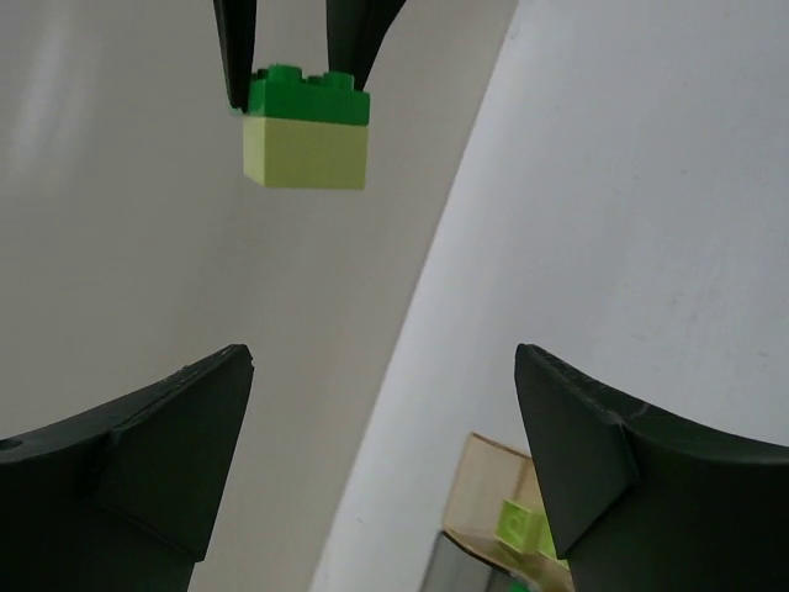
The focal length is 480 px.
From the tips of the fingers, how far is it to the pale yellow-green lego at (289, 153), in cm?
6.5 cm

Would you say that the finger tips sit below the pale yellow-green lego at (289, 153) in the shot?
yes

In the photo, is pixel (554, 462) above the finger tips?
no

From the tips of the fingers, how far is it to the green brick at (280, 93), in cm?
8.1 cm

